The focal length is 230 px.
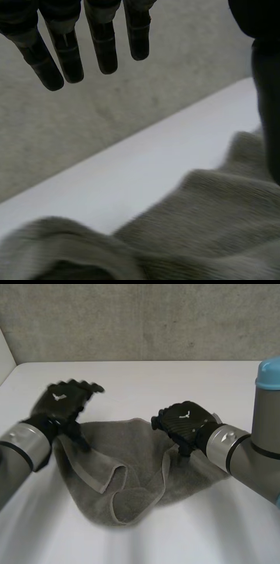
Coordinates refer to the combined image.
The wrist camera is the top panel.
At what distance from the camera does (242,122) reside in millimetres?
604

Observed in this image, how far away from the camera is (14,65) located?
0.572m

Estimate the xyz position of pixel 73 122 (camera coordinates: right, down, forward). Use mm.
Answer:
(-191, -49, 660)

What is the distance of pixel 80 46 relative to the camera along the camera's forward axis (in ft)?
2.097

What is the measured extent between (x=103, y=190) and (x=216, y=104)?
0.497 metres

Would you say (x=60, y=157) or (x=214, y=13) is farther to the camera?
(x=214, y=13)

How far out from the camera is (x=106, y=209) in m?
0.434

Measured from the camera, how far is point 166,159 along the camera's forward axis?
0.533 m

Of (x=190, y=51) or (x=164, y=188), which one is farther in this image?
(x=190, y=51)

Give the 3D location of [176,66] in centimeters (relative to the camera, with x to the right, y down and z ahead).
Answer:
(12.4, -25.6, 79.3)

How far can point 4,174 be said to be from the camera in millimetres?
599

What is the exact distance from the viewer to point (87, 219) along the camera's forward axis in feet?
1.396

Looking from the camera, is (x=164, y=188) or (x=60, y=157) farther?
(x=60, y=157)

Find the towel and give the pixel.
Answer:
[219,228]

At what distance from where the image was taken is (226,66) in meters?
0.898

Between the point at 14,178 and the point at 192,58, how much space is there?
0.688 metres

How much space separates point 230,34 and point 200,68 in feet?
0.661

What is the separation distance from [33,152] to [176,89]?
1.660ft
